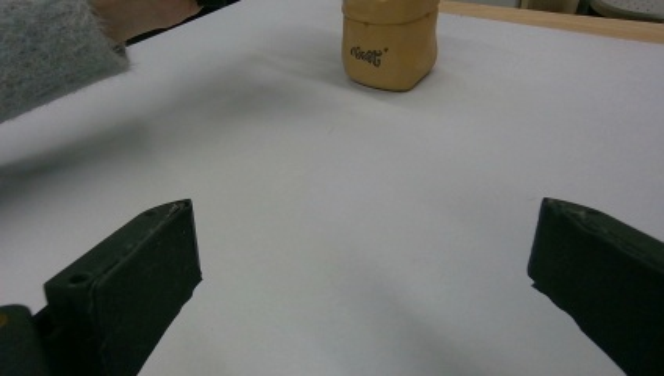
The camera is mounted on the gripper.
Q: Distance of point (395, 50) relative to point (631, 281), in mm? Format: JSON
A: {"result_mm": 240}
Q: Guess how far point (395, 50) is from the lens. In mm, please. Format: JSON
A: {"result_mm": 268}
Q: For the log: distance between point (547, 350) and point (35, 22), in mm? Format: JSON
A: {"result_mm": 332}
